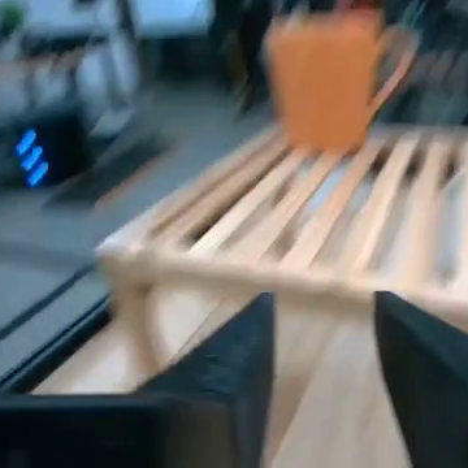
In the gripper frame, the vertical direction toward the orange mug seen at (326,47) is up.
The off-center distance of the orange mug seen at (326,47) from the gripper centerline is 0.021 m right.
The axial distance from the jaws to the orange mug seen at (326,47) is 0.261 m.
